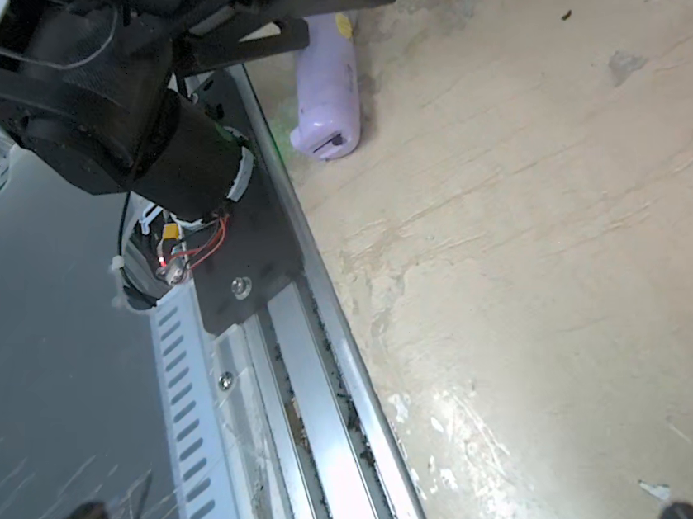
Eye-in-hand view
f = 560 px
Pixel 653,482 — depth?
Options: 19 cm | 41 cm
19 cm
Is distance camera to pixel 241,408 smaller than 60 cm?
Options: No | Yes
Yes
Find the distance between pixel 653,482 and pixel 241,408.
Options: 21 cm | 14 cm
21 cm
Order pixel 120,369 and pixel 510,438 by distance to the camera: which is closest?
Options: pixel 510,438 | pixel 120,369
pixel 510,438
